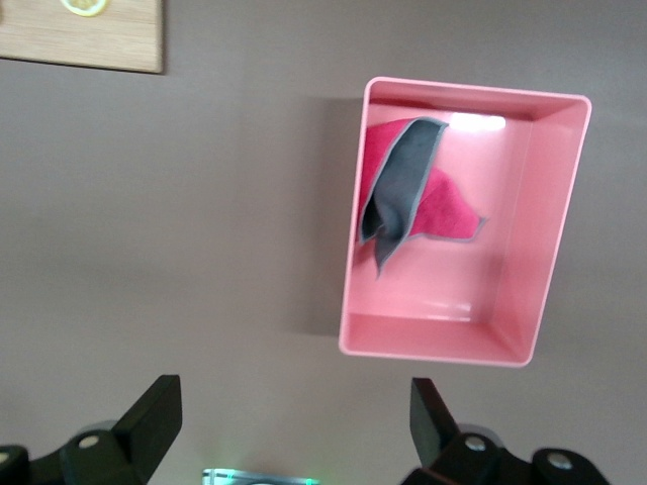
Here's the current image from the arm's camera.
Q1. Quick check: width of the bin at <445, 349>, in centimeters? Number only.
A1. 24.8

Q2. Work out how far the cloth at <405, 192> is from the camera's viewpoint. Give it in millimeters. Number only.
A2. 486

